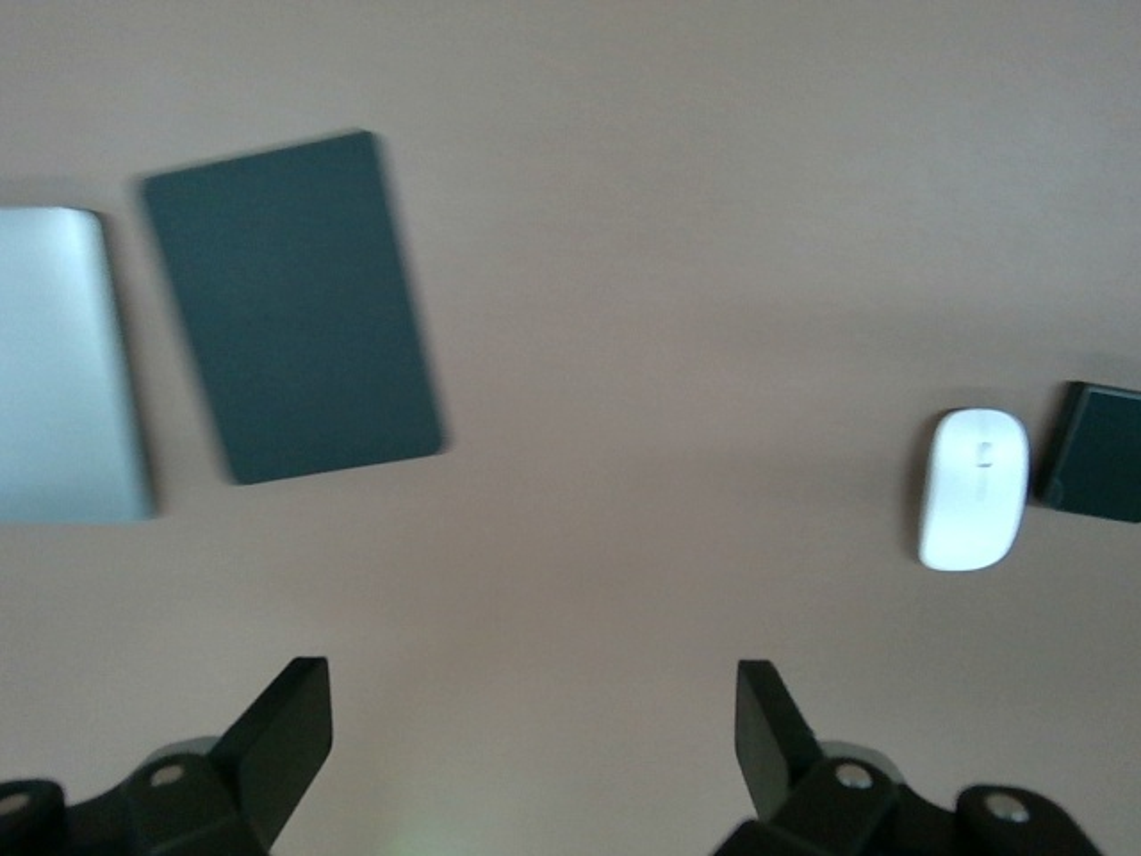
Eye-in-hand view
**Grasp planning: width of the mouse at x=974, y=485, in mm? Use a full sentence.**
A gripper closing on the mouse at x=974, y=485 needs an opening of about 64 mm.

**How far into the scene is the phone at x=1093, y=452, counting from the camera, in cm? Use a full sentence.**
The phone at x=1093, y=452 has a depth from the camera of 44.3 cm.

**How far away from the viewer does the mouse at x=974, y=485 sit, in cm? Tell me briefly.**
The mouse at x=974, y=485 is at a depth of 44.3 cm.

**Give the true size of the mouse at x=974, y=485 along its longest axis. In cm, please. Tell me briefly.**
At its longest, the mouse at x=974, y=485 measures roughly 11.2 cm.

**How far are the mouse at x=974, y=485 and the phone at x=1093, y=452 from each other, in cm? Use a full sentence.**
A straight line from the mouse at x=974, y=485 to the phone at x=1093, y=452 would be 8.2 cm long.

